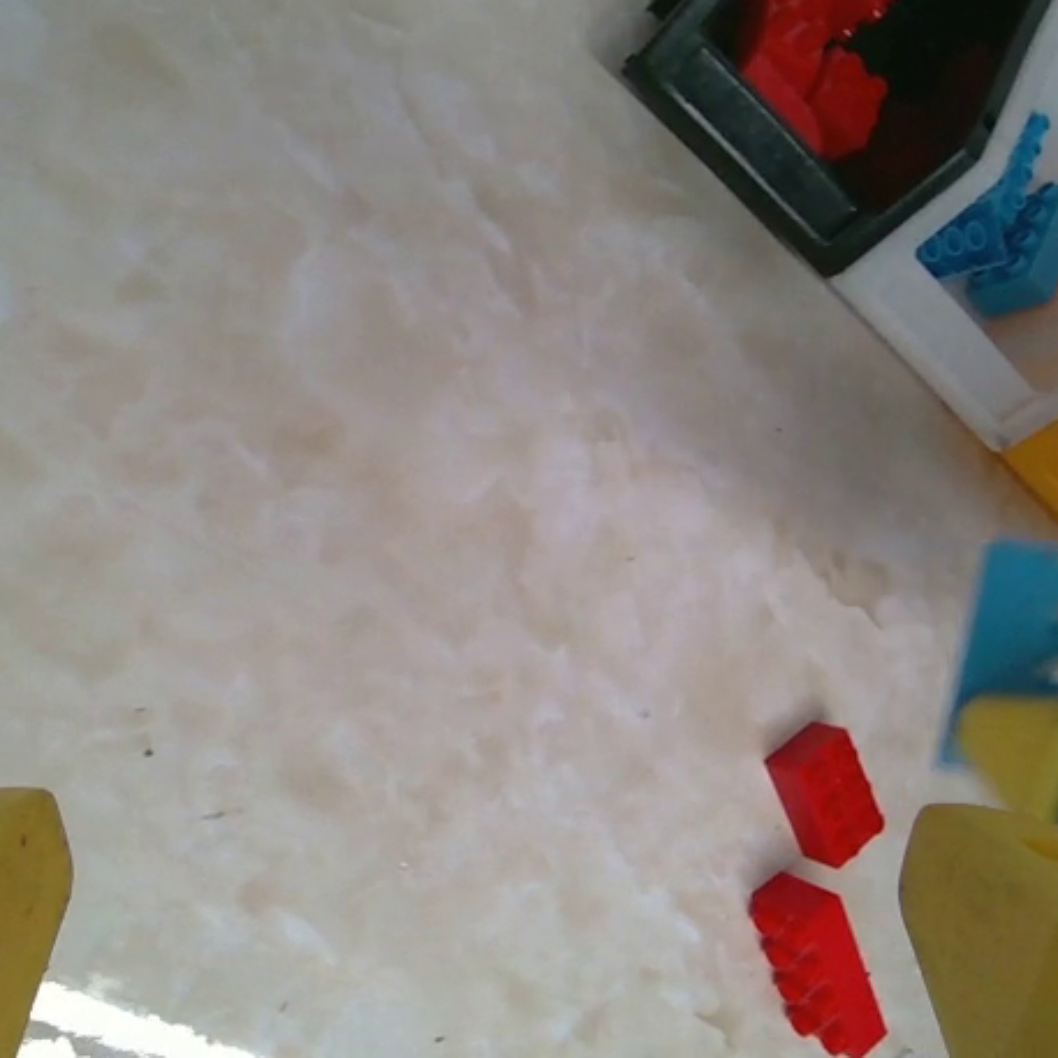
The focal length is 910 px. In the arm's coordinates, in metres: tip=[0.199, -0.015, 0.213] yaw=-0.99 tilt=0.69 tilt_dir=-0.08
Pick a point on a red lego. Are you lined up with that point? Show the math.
Red lego: at (816, 769)
Where the gripper would land if lowered vertically: (176, 664)
Error right in the picture ≈ 0.243 m
Error up in the picture ≈ -0.048 m
Picture right, in the arm's axes = (cos(yaw), sin(yaw)) = (cos(-0.99), sin(-0.99)) = (0.549, -0.836)
Picture up, in the arm's axes = (-sin(yaw), cos(yaw)) = (0.836, 0.549)
Move = error right × picture right + error up × picture up = 0.243 × (0.549, -0.836) + (-0.048) × (0.836, 0.549) = (0.093, -0.230) m
Target = tip + move = (0.199, -0.015) + (0.093, -0.230) = (0.292, -0.245) m
Distance to move = √(0.093² + (-0.230)²) = 0.248 m
Lined up (within 0.02 m)? 0.248 ≥ 0.02, so no
